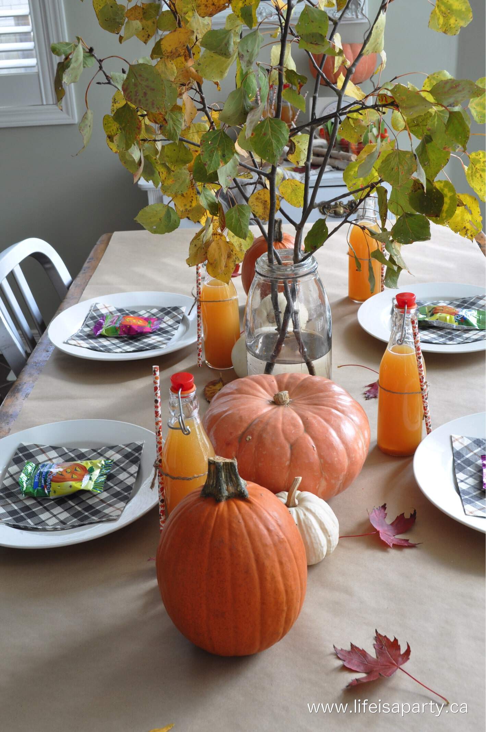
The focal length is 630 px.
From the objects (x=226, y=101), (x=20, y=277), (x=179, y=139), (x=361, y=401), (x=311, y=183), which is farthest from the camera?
(x=311, y=183)

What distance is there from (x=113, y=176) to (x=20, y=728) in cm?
304

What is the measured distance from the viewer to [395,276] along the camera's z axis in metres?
0.77

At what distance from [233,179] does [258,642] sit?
466 millimetres

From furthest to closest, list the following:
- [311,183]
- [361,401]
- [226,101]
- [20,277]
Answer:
[311,183], [20,277], [361,401], [226,101]

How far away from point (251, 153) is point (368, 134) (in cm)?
15

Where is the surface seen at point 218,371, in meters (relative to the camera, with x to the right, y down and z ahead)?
(-0.05, 0.01, 1.18)

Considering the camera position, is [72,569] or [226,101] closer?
[226,101]

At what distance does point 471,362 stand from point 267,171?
21.1 inches

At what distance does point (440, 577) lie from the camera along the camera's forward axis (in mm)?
687

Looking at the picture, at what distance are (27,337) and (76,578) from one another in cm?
115

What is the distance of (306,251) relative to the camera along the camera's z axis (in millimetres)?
851

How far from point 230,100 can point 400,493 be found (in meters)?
0.53

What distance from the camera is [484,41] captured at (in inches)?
114

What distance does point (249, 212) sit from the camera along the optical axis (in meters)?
0.73

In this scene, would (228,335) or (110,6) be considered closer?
(110,6)

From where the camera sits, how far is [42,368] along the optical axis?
3.97ft

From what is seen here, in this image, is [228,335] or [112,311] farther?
[112,311]

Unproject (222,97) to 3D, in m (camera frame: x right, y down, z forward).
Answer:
(-0.10, -1.32, 3.10)

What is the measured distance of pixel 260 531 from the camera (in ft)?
1.93

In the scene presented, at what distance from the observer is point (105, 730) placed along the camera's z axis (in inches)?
21.3

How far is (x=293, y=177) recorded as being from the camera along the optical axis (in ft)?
8.57

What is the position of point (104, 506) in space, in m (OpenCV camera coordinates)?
(-0.18, 0.18, 0.81)
